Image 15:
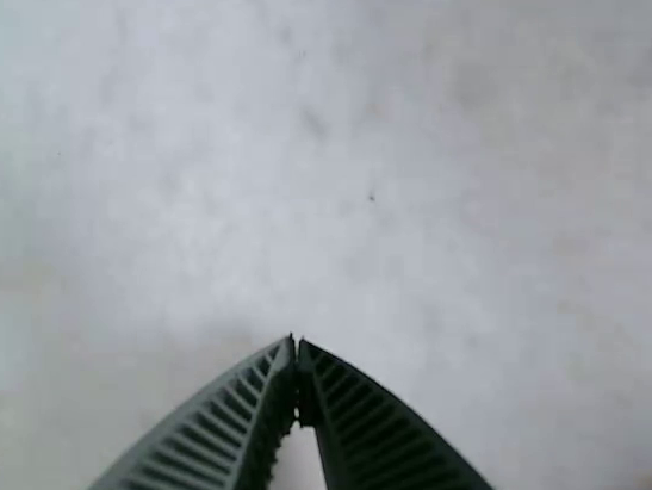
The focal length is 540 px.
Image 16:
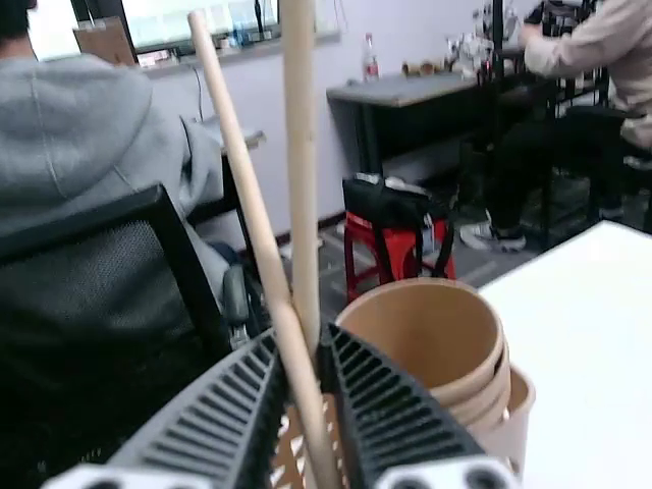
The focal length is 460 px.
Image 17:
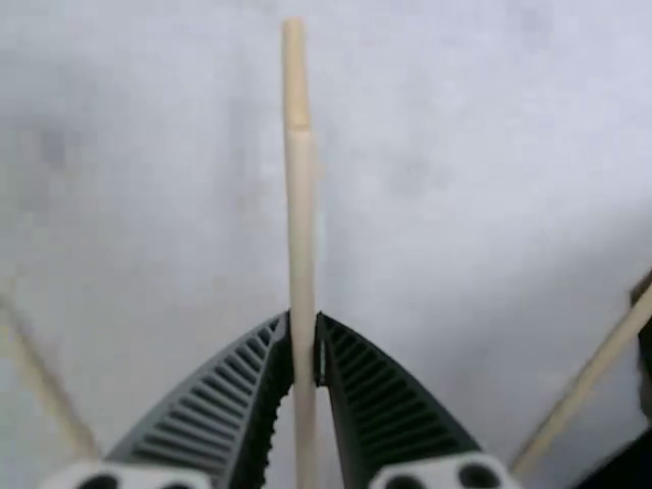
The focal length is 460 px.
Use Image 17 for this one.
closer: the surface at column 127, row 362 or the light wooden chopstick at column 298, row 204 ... the light wooden chopstick at column 298, row 204
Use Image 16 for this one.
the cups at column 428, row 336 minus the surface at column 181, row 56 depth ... -1.668 m
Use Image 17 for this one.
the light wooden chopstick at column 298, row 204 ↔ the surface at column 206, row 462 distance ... 0.067 m
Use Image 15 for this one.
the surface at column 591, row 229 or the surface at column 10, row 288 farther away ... the surface at column 10, row 288
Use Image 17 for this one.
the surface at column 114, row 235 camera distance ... 0.138 m
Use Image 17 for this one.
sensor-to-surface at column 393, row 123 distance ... 0.120 m
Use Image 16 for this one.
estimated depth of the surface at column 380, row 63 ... 2.309 m
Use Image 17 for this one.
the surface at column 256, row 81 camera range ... 0.115 m
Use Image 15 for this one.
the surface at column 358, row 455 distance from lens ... 0.092 m
